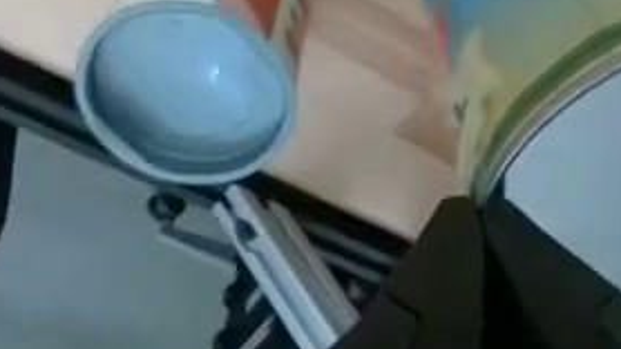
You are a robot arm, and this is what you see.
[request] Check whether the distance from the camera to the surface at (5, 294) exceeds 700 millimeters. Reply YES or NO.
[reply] YES.
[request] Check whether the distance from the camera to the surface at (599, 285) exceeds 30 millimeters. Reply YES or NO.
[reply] YES.
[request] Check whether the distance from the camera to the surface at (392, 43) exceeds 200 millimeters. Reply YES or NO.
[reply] YES.
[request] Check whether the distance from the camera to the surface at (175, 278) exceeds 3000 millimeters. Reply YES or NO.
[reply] NO.
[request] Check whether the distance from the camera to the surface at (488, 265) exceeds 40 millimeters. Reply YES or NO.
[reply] YES.
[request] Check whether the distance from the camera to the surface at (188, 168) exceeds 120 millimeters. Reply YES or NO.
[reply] YES.
